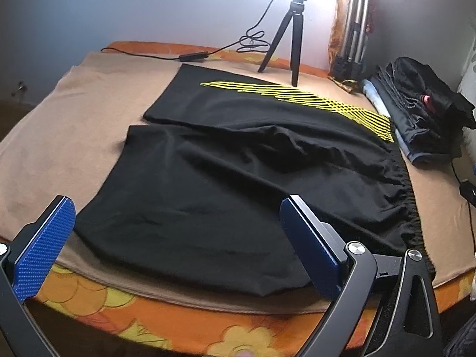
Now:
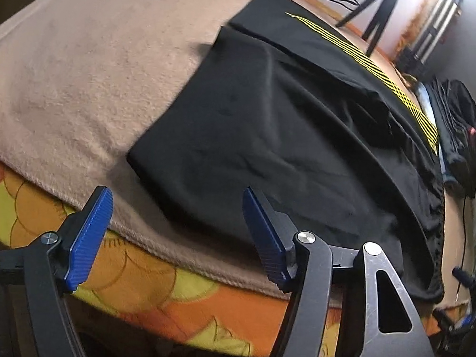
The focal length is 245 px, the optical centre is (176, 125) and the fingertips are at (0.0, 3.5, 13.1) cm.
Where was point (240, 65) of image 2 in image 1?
[146, 151]
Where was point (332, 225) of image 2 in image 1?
[229, 249]
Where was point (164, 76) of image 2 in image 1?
[94, 173]
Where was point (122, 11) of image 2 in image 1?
[67, 130]
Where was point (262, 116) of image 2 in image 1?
[160, 184]
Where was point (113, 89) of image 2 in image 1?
[64, 188]
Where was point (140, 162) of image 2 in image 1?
[78, 230]
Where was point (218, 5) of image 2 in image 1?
[139, 101]
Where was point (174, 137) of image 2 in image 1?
[97, 212]
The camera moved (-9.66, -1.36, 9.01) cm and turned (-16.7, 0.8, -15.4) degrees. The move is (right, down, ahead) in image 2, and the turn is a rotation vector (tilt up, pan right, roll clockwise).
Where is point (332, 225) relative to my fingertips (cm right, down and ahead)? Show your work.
In image 1: (229, 249)
Lens distortion: too large to triangulate
Depth by eye ≈ 14.9 cm
Right of the camera ≈ 12.1 cm
Down from the camera ≈ 7.7 cm
Offset = (right, down, depth) - fingertips = (12.1, 7.7, 14.9) - (0.0, 3.5, 13.1) = (12.1, 4.2, 1.8) cm
If I closed now, would that point be between the fingertips? no
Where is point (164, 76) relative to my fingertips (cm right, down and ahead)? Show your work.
In image 1: (94, 173)
Lens distortion: too large to triangulate
Depth by eye ≈ 20.0 cm
Right of the camera = (x - centre x) × depth / focal length = (164 - 176) × 20.0 / 245 = -1.0 cm
Down from the camera = (y - centre y) × depth / focal length = (76 - 125) × 20.0 / 245 = -4.0 cm
Offset = (right, down, depth) - fingertips = (-1.0, -4.0, 20.0) - (0.0, 3.5, 13.1) = (-1.0, -7.5, 6.9) cm
If I closed now, would that point be between the fingertips? no
